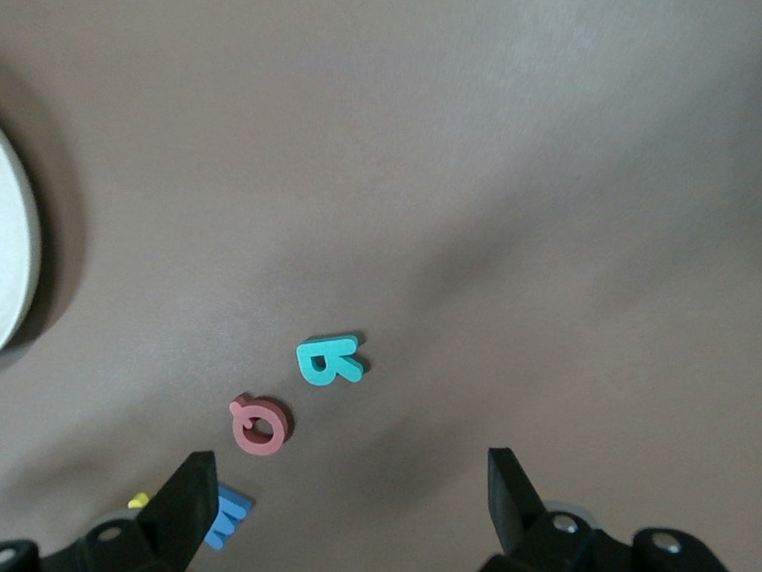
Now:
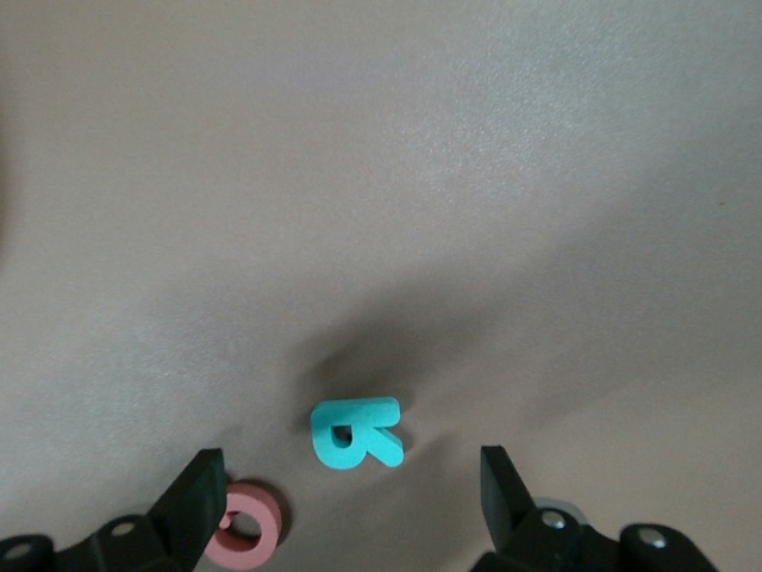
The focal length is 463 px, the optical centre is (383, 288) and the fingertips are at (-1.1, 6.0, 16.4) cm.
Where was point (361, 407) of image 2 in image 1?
[330, 342]
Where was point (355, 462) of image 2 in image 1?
[329, 381]
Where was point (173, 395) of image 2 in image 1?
[206, 342]
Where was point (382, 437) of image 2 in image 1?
[346, 363]
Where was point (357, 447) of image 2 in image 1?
[330, 370]
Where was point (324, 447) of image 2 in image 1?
[308, 371]
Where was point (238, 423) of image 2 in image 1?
[251, 359]
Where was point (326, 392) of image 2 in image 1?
[308, 333]
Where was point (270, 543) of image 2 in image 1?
[280, 439]
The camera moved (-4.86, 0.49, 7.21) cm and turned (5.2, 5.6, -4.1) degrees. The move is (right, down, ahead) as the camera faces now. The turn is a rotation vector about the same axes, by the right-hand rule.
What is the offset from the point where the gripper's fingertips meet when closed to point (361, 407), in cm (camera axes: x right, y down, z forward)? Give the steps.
In image 1: (330, 342)
Lens distortion: small
With the camera's turn undone = (330, 342) rotated by (-5.2, -5.6, 4.1) degrees = (277, 381)
Disparity in x = 277 − 361 = -84 px
Pixels from centre = 277 − 383 = -106 px
Depth = (focal length × move right − pixels from centre × move ahead) ÷ disparity = (463 × (-4.86) − (-106) × 7.21) ÷ (-84) = (-2250.18 − (-764.26)) ÷ (-84) = -1485.92 ÷ (-84) = 17.7 cm
Right of the camera = (x − centre x) × depth ÷ focal length = (361 − 383) × 17.7 ÷ 463 = -0.8 cm
Down from the camera = (y − centre y) × depth ÷ focal length = (407 − 288) × 17.7 ÷ 463 = 4.5 cm
From the fingertips = (right, down, depth) − fingertips = (-0.8, 4.5, 17.7) − (-1.1, 6.0, 16.4) = (0.3, -1.5, 1.3) cm
Between the fingers? maybe
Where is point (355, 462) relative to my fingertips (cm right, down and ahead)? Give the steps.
In image 1: (329, 381)
Lens distortion: small
With the camera's turn undone = (329, 381) rotated by (-5.2, -5.6, 4.1) degrees = (272, 422)
Disparity in x = 272 − 355 = -83 px
Pixels from centre = 272 − 383 = -111 px
Depth = (focal length × move right − pixels from centre × move ahead) ÷ disparity = (463 × (-4.86) − (-111) × 7.21) ÷ (-83) = (-2250.18 − (-800.31)) ÷ (-83) = -1449.87 ÷ (-83) = 17.5 cm
Right of the camera = (x − centre x) × depth ÷ focal length = (355 − 383) × 17.5 ÷ 463 = -1.1 cm
Down from the camera = (y − centre y) × depth ÷ focal length = (462 − 288) × 17.5 ÷ 463 = 6.6 cm
From the fingertips = (right, down, depth) − fingertips = (-1.1, 6.6, 17.5) − (-1.1, 6.0, 16.4) = (0.0, 0.6, 1.1) cm
Between the fingers? maybe
